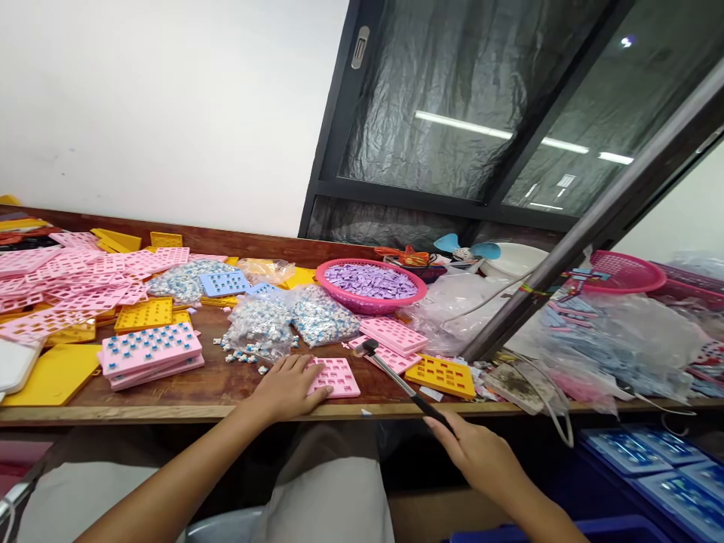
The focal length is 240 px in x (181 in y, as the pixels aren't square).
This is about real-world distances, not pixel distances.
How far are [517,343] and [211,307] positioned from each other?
794mm

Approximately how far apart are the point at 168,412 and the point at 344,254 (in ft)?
2.640

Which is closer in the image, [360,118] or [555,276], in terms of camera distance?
[555,276]

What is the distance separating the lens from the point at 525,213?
1228 millimetres

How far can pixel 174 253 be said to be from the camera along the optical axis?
70.9 centimetres

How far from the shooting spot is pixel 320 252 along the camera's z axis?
3.162ft

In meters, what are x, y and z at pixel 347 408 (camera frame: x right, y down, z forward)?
(-0.026, 0.317, 0.419)

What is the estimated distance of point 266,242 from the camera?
858mm

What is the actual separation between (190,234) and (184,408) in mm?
760

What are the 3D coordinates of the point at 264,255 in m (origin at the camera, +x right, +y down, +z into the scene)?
(-0.384, -0.087, 0.892)

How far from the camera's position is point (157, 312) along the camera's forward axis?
19.30 inches

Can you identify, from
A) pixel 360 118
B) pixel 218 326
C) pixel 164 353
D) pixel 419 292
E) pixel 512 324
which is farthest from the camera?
pixel 360 118

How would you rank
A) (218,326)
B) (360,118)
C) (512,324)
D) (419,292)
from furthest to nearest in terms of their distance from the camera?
(360,118), (419,292), (512,324), (218,326)

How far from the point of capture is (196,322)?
52.0 cm

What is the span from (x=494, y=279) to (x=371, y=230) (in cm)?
53.7

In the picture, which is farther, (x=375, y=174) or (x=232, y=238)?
(x=375, y=174)

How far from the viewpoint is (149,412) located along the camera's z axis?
302 mm

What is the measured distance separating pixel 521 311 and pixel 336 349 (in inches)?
16.09

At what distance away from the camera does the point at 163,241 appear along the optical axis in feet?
2.492

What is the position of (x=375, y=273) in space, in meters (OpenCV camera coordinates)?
(0.042, 0.008, 0.853)

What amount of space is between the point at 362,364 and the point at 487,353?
31.5 centimetres

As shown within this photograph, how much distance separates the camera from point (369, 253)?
1.023 meters

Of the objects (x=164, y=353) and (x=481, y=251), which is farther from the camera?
(x=481, y=251)
